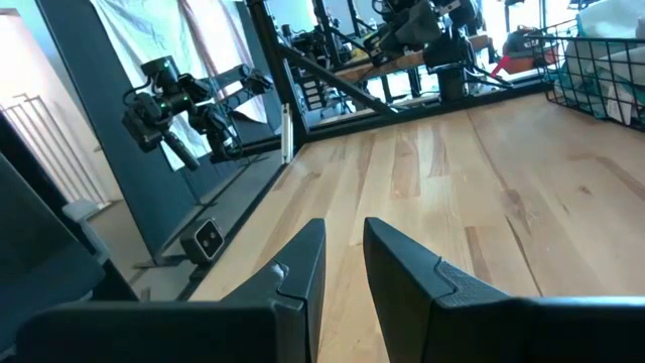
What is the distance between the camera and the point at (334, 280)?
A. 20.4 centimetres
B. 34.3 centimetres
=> B.
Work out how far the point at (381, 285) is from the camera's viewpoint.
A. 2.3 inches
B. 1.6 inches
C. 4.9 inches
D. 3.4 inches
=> D.
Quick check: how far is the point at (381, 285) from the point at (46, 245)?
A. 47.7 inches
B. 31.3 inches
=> B.
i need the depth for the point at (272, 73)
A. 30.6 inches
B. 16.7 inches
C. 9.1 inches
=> A.
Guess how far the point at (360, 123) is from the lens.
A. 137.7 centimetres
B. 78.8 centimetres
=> B.
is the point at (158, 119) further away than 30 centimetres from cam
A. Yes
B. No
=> A.
